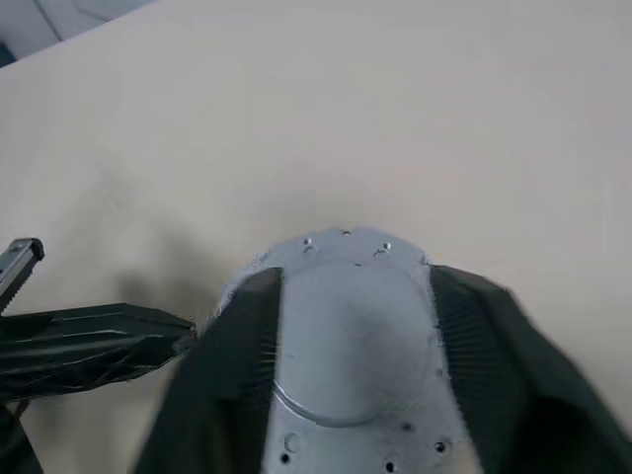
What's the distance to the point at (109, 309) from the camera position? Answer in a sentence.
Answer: Along the camera's viewing axis, the point at (109, 309) is 0.147m out.
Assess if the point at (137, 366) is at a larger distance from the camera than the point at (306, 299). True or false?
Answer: True
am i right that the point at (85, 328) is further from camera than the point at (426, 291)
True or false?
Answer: True
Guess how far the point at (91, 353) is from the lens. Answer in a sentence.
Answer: Measured from the camera, the point at (91, 353) is 0.138m away.
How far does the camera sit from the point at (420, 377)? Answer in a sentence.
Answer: The distance between the camera and the point at (420, 377) comes out to 0.092m.
